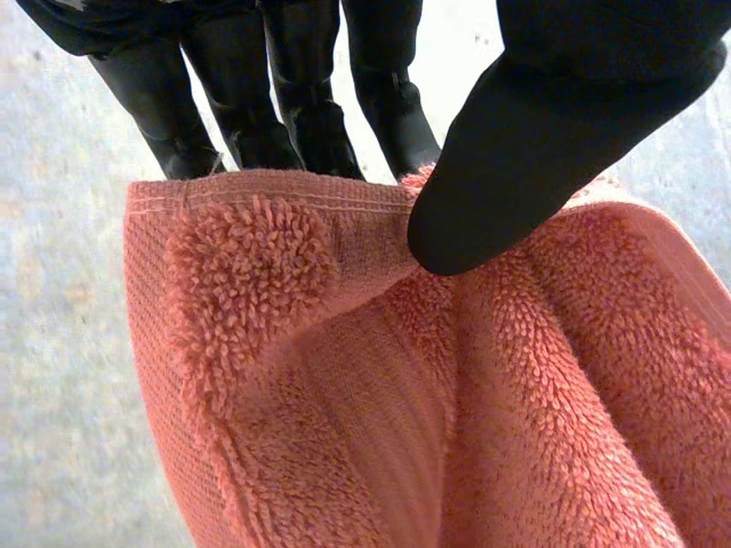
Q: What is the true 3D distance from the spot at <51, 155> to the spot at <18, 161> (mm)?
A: 38mm
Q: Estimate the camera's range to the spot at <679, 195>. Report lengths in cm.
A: Depth: 104.3cm.
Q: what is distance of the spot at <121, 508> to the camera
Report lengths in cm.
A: Estimated at 57.9cm.
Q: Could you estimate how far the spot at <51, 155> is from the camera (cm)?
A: Depth: 59.9cm.
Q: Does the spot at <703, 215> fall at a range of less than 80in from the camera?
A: Yes
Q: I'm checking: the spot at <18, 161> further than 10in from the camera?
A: Yes
